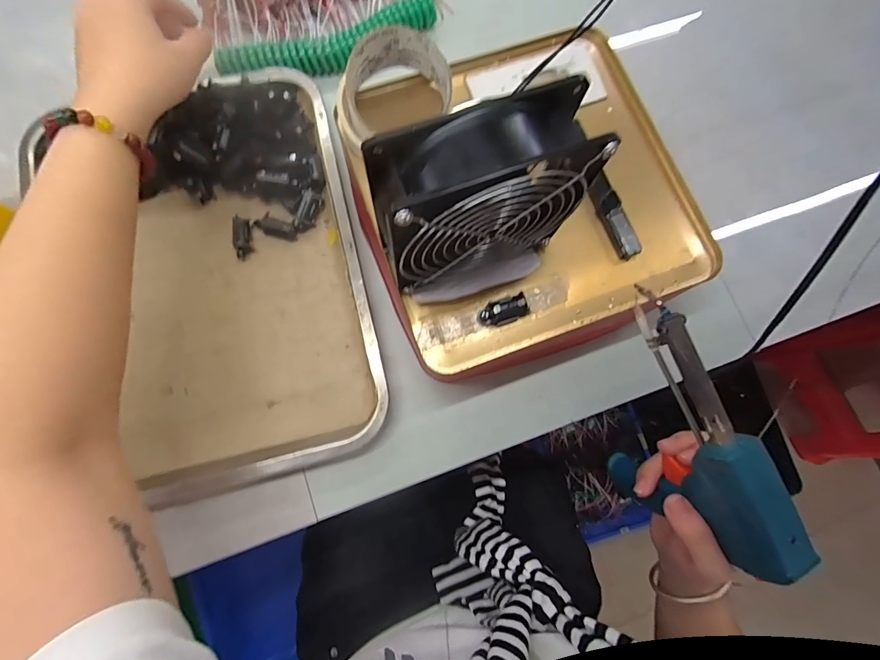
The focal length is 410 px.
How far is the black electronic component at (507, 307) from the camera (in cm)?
29.0
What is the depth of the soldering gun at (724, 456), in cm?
29.4
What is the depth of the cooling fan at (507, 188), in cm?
24.9
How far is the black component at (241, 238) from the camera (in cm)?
35.4
